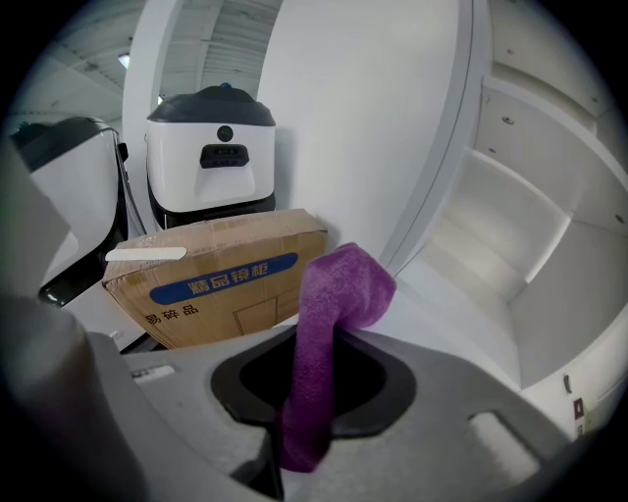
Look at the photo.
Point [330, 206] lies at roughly 22.0 in from the camera.
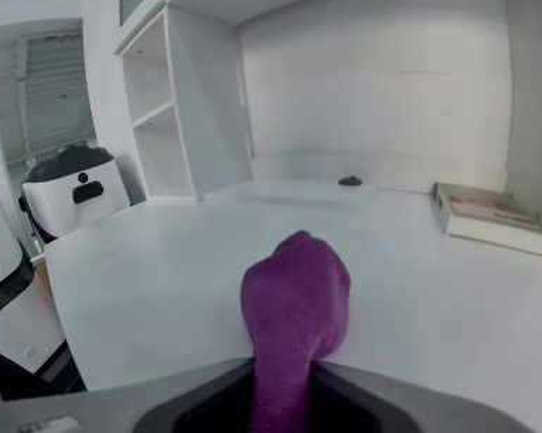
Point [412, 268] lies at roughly 7.2 in from the camera.
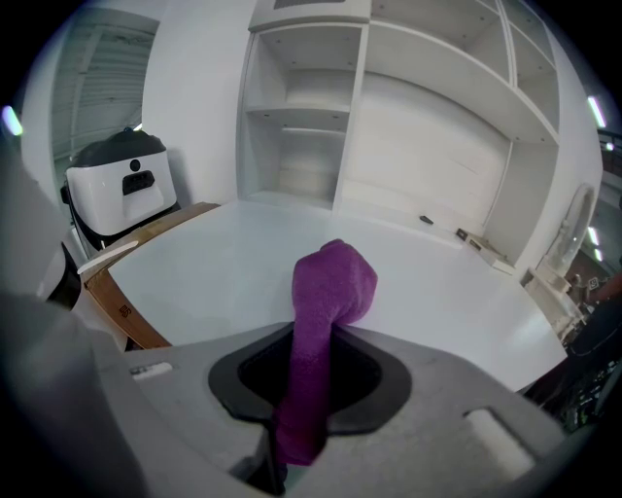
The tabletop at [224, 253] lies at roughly 7.4 in from the camera.
